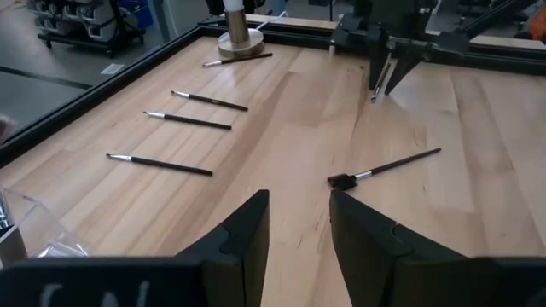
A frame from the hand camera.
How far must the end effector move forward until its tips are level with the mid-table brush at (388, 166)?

0.198 m.

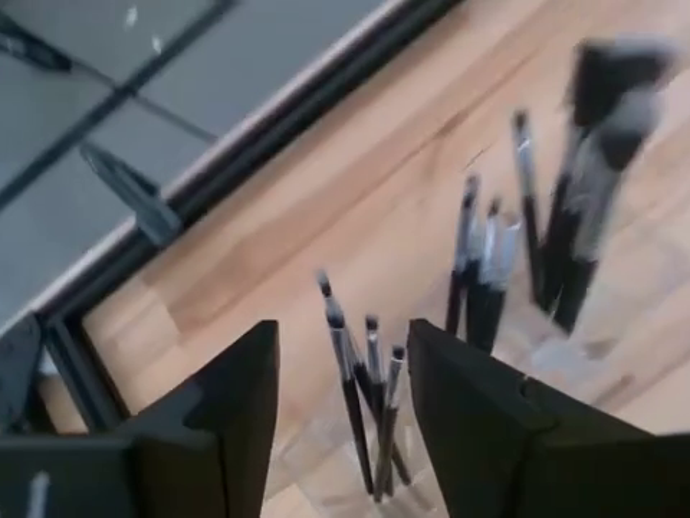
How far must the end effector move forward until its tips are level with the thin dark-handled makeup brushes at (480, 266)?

0.083 m.

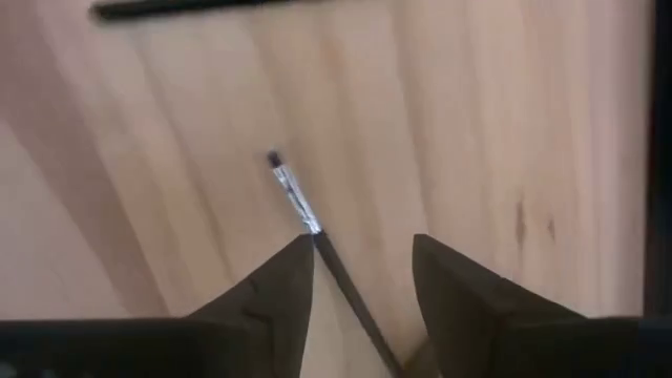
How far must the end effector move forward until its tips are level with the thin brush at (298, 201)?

0.030 m.

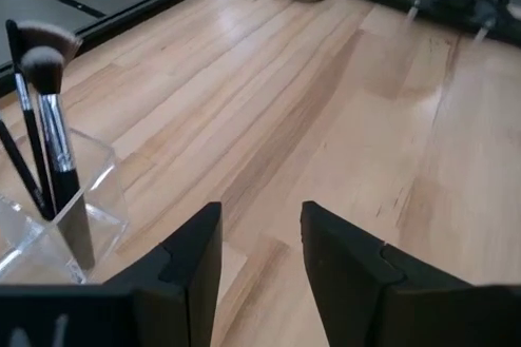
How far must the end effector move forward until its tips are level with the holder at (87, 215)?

0.093 m.

